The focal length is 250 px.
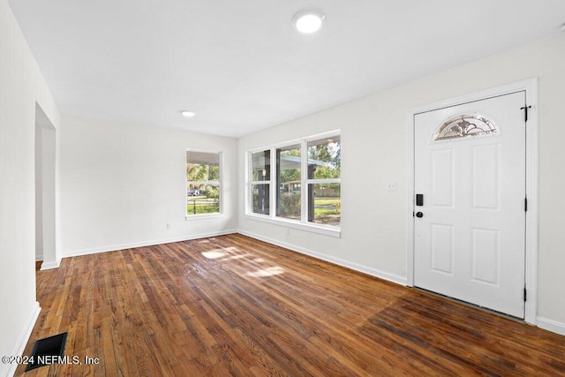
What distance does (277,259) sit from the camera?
4.25 metres

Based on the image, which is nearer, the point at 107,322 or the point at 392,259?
the point at 107,322

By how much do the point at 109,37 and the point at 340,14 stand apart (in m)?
1.94

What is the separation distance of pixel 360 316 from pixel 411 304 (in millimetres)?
673

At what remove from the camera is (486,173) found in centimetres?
253

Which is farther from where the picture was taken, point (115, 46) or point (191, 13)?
point (115, 46)

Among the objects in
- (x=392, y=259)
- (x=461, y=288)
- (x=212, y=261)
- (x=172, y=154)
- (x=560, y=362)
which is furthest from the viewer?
(x=172, y=154)

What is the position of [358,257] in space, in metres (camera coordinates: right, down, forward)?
(1.13, 1.02, 3.67)

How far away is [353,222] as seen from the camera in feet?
12.3

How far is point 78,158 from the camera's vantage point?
4496mm

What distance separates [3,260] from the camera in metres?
1.64

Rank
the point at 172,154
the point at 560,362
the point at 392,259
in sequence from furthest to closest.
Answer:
1. the point at 172,154
2. the point at 392,259
3. the point at 560,362

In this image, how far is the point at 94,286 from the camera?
10.3 feet

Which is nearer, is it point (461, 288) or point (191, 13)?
point (191, 13)

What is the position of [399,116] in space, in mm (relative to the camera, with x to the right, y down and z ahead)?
(1497, -915, 3178)

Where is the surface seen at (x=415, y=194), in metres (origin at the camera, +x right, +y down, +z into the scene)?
(1.64, 0.08, 3.06)

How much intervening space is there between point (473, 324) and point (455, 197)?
1252 millimetres

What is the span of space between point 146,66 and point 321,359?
3.21 meters

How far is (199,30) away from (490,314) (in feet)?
12.3

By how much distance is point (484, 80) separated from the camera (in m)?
2.51

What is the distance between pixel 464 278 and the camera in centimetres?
267

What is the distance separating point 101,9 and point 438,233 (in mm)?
3768

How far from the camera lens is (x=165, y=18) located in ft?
6.25
